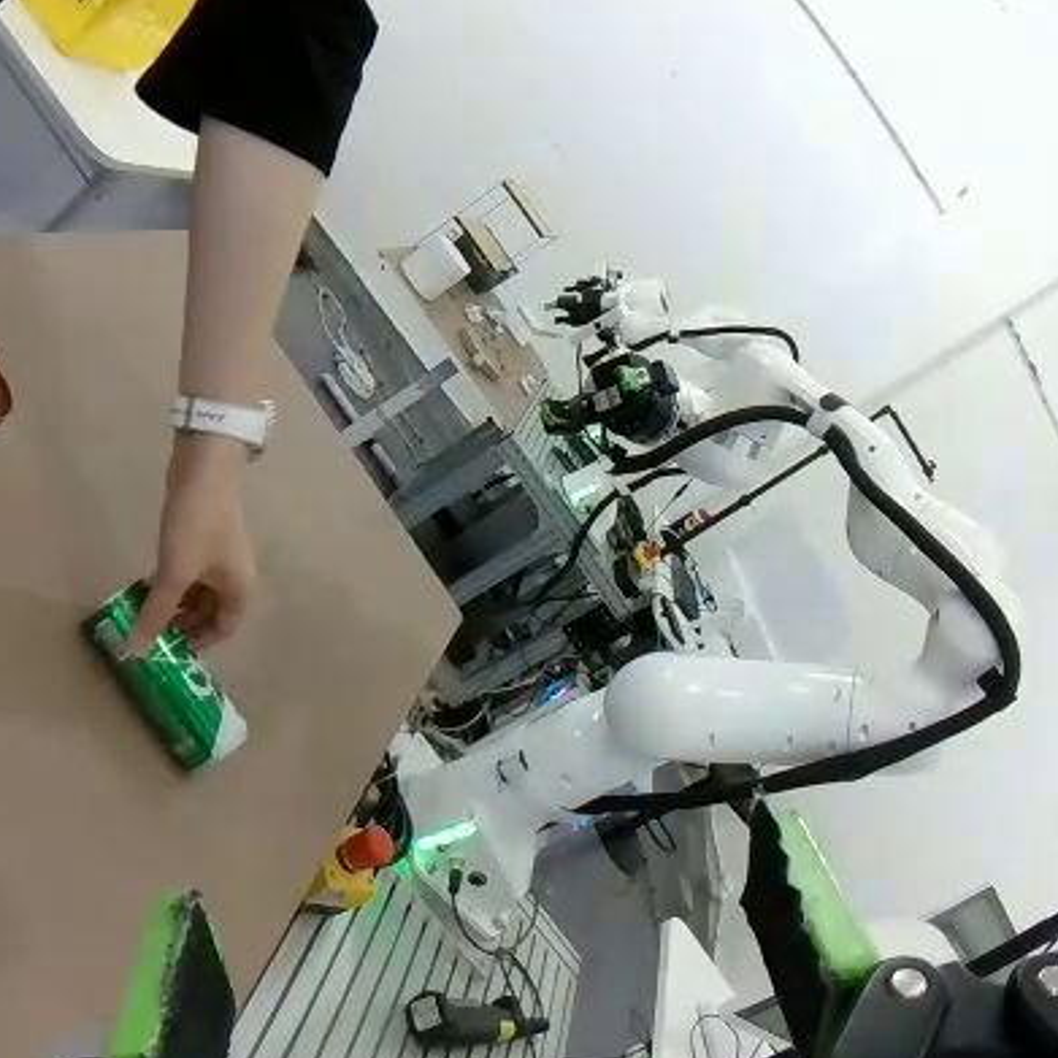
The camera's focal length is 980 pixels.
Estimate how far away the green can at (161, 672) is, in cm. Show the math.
Real size ~ 13.2 cm
Endpoints: (109, 598), (221, 758)
Apparent size = sqrt((221 - 109)**2 + (758 - 598)**2) = 195 px
Depth = focal length * real size / apparent size = 980 * 13.2 / 195 = 66.3 cm
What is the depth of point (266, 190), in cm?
59.4
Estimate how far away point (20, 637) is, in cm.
60.0
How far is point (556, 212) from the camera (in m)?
4.22
